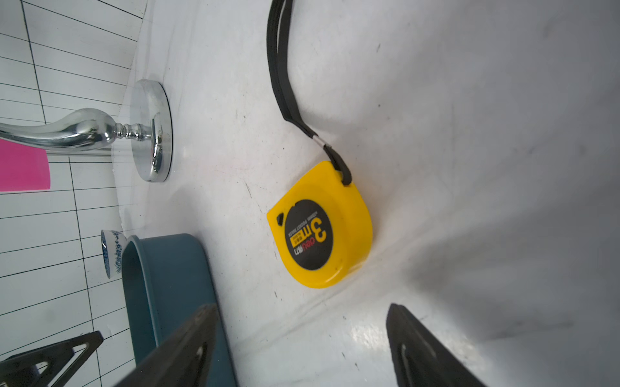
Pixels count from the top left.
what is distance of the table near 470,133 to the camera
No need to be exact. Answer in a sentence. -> The camera sees the table near 470,133 at a depth of 86 millimetres.
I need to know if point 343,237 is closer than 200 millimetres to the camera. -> yes
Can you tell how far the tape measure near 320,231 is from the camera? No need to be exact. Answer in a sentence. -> The tape measure near 320,231 is at a depth of 109 millimetres.
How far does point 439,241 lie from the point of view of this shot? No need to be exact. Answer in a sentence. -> In this image, the depth of point 439,241 is roughly 96 millimetres.
